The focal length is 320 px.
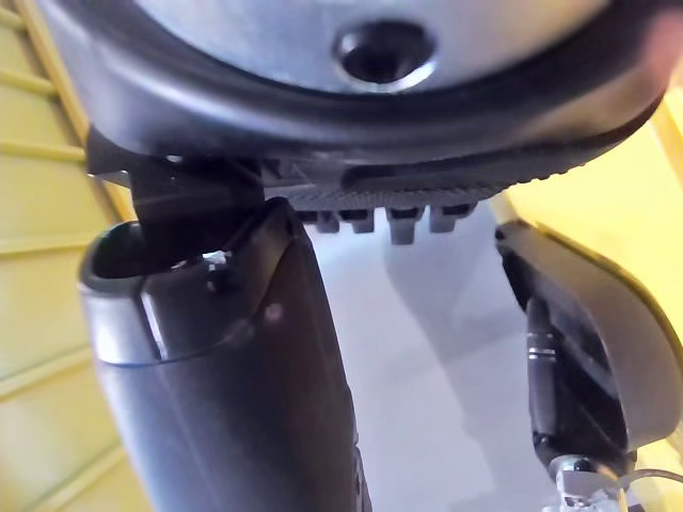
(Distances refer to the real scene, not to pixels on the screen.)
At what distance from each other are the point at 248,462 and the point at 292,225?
4.9 cm

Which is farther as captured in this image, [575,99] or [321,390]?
[321,390]

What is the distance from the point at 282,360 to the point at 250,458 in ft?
0.06

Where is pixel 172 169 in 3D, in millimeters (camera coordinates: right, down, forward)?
(-35, -18, 64)

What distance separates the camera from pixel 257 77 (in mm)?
53

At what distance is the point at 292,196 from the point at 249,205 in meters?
0.02

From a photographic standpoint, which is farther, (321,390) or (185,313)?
(321,390)

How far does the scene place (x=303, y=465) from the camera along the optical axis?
0.07m

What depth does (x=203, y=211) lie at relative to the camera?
6.3cm

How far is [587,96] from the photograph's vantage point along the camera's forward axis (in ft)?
0.17

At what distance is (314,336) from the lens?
0.249ft

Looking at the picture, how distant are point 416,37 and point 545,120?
0.03m

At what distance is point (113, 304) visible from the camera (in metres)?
0.06

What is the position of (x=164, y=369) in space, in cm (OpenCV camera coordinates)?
(-3.3, 2.0, 5.8)

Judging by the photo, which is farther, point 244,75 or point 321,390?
point 321,390

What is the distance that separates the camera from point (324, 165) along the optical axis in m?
0.06

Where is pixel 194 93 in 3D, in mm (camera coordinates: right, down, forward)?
(-24, -27, 51)

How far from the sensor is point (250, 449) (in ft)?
0.20

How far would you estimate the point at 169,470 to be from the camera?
6.4cm

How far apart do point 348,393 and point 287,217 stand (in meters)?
0.05
